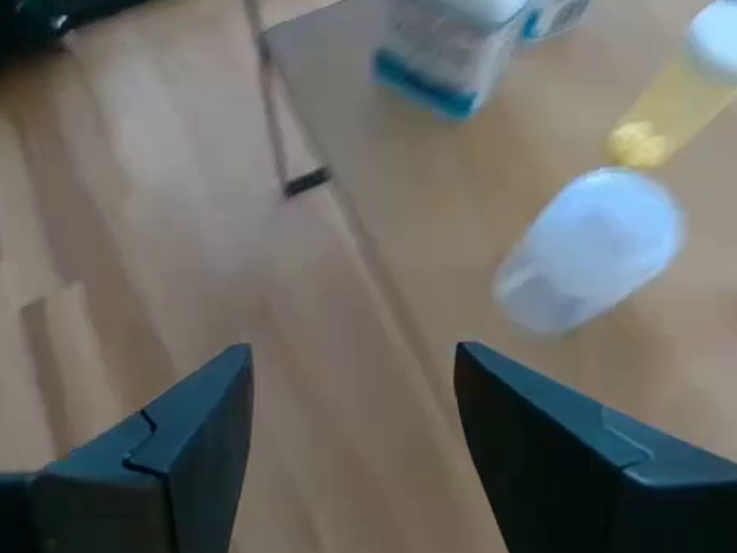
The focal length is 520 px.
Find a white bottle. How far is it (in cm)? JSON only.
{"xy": [602, 241], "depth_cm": 13.7}
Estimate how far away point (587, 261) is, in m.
0.137
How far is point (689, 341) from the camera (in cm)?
18.4
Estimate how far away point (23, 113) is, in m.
0.409
